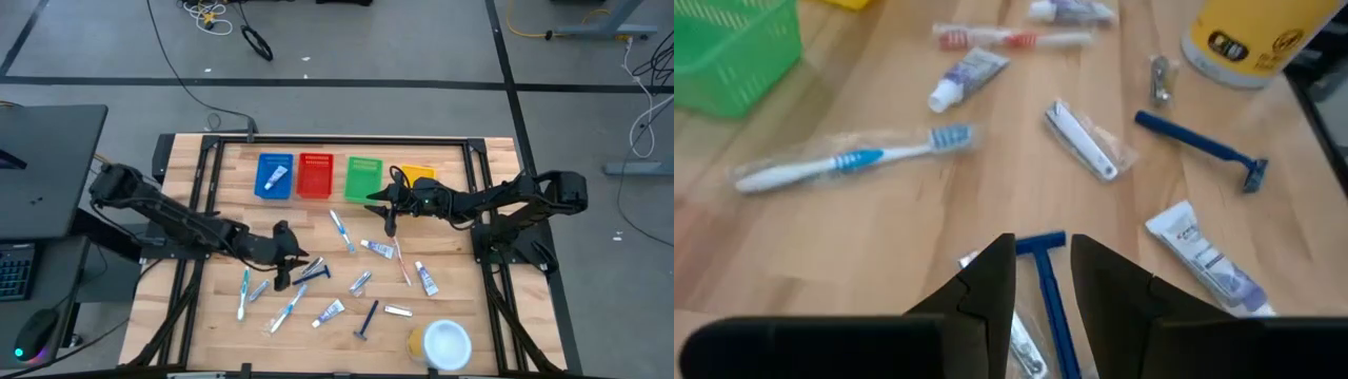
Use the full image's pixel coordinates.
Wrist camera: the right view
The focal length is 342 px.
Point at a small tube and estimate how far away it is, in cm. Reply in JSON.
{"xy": [966, 79], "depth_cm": 28.7}
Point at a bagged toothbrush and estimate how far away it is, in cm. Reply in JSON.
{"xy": [848, 160], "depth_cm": 23.5}
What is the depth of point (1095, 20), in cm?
39.0
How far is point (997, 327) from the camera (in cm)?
7.2
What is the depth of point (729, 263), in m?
0.198
